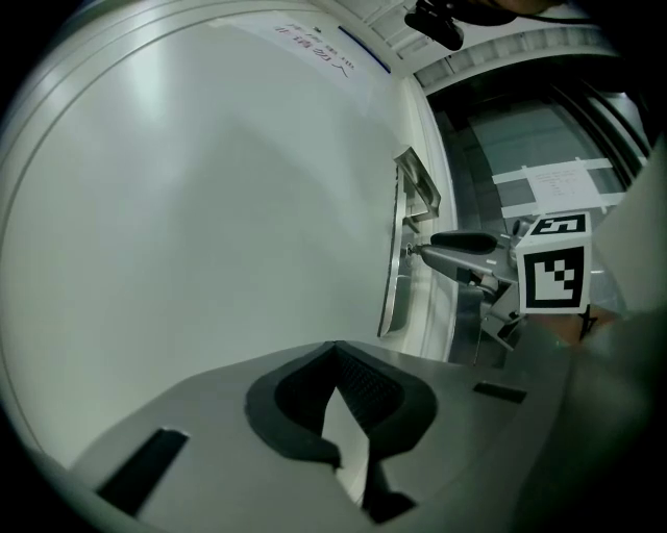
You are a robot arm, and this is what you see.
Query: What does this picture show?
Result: A fisheye view from a gripper shows a large pale door or panel with a metal handle, and another gripper with a black-and-white marker cube near the handle.
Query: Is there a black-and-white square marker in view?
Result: Yes, on a white cube.
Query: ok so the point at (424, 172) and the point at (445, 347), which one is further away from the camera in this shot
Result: the point at (445, 347)
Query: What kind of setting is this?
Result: It is indoors, in front of a large pale door or panel beside a dark glass area.
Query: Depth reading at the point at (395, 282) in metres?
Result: 0.21 m
